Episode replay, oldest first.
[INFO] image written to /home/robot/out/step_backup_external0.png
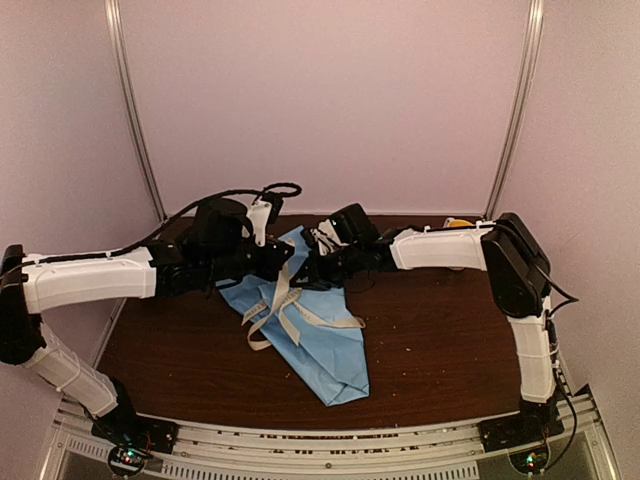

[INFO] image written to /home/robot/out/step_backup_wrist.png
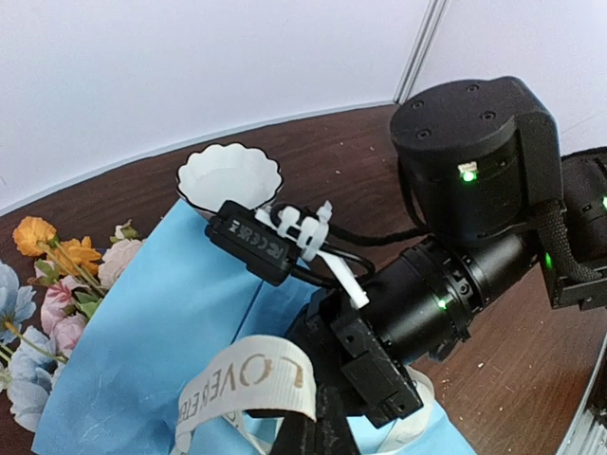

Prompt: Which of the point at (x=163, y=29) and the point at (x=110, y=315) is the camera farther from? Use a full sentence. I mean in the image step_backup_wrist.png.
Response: As for the point at (x=163, y=29) and the point at (x=110, y=315), the farther away is the point at (x=163, y=29).

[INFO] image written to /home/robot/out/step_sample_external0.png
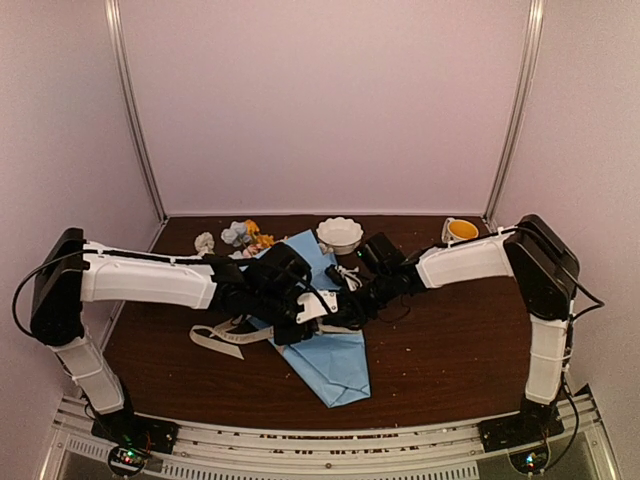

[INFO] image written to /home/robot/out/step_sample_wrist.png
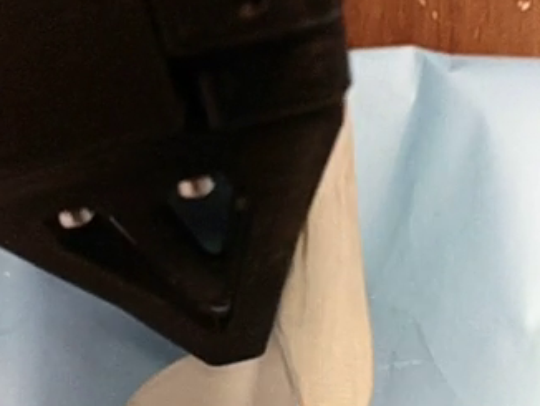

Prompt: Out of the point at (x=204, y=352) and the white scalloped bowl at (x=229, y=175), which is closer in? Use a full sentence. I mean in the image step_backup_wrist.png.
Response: Depth-wise, of the point at (x=204, y=352) and the white scalloped bowl at (x=229, y=175), the nearer is the point at (x=204, y=352).

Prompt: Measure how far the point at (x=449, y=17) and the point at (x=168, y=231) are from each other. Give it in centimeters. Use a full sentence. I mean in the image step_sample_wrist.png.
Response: From the point at (x=449, y=17) to the point at (x=168, y=231) it is 12.5 cm.

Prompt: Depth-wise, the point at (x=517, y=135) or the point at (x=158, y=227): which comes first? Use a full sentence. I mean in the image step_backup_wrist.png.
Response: The point at (x=517, y=135) and the point at (x=158, y=227) differ in depth, and the closer of them is the point at (x=517, y=135).

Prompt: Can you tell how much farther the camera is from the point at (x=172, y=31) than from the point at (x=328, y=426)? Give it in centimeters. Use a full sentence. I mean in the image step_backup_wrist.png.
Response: The offset in depth of the point at (x=172, y=31) relative to the point at (x=328, y=426) is 29.7 cm.

